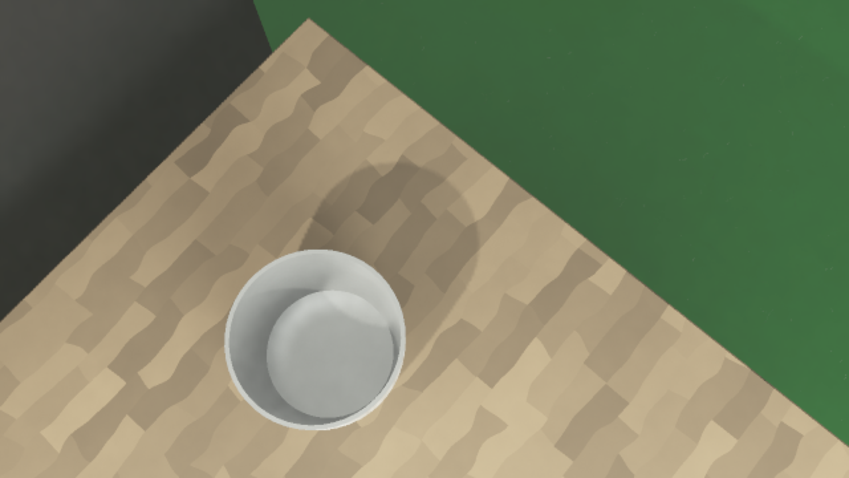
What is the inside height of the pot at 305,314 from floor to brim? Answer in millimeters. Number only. 106
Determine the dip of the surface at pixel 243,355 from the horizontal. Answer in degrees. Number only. 86
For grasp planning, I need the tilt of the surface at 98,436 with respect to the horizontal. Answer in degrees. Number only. 0
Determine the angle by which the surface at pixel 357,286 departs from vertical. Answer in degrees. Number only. 8
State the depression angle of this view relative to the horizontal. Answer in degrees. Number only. 75
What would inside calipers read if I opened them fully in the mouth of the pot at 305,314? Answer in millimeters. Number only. 140
